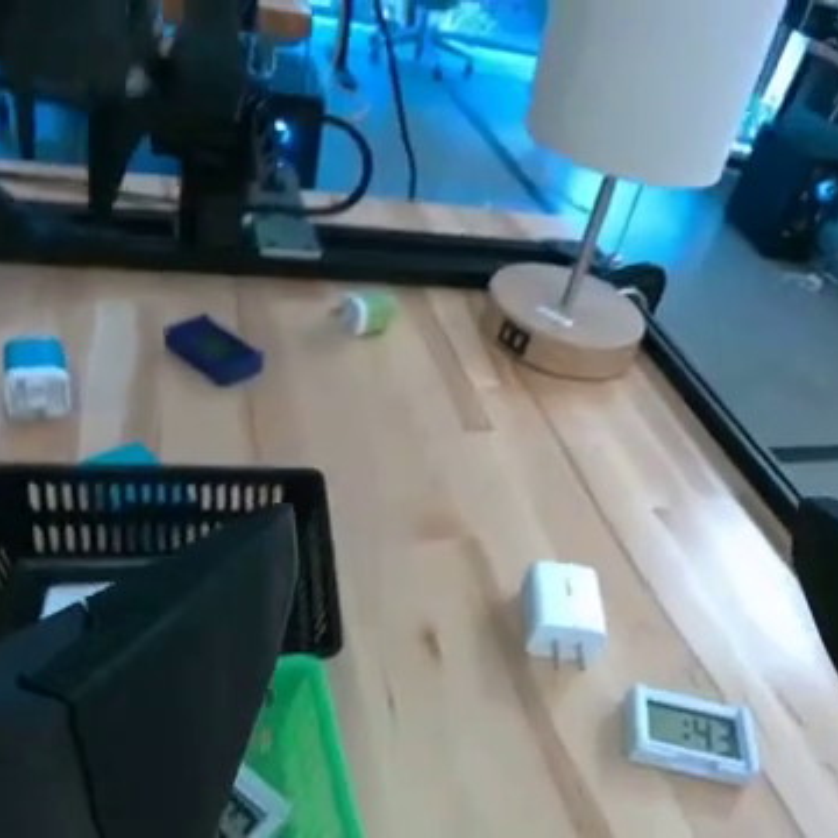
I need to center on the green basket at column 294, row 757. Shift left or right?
left

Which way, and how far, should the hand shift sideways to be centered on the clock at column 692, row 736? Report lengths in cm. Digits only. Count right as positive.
8.5

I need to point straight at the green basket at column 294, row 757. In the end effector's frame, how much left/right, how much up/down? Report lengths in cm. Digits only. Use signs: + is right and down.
-9.1, 17.9

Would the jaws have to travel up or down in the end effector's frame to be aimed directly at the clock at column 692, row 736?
down

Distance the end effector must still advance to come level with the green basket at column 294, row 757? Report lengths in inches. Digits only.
5.5

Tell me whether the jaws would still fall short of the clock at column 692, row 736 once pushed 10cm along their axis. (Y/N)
Y

